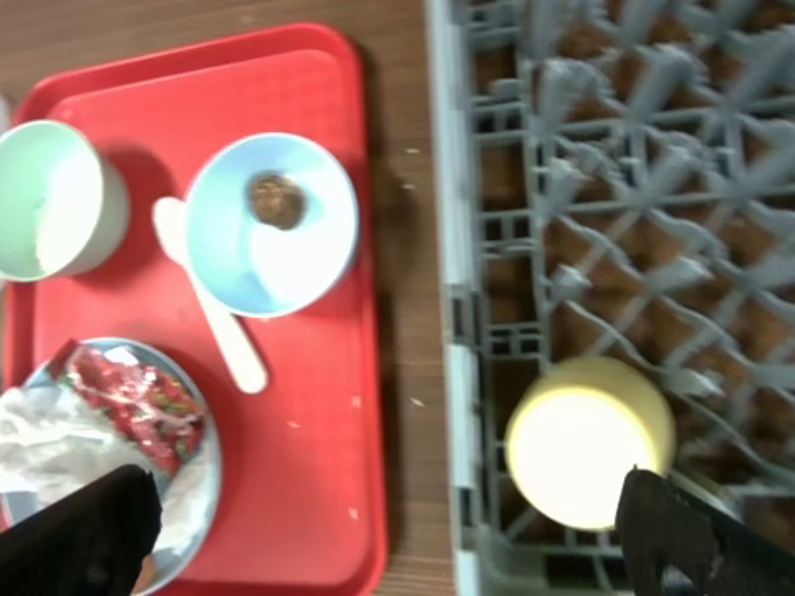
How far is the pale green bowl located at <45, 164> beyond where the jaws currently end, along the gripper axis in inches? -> 13.7
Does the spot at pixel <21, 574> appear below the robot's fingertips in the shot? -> yes
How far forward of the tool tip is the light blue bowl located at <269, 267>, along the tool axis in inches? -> 11.2
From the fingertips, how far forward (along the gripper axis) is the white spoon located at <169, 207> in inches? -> 12.5
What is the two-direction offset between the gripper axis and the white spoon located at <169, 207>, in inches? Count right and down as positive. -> (-6.4, 1.3)
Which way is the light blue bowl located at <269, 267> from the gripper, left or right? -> left
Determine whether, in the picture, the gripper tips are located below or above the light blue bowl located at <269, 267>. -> below
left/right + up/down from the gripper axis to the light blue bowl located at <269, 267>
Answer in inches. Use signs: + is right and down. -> (-3.3, 2.7)
